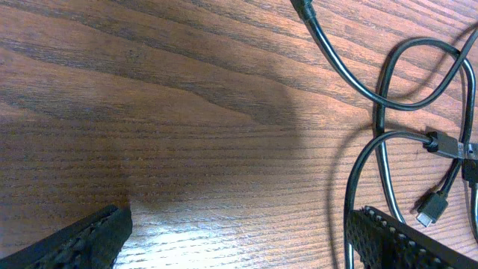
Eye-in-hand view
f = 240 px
Determine how far the end effector tips are from the plug at x=430, y=210. Give it in meters. Format: JSON
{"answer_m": 0.155}
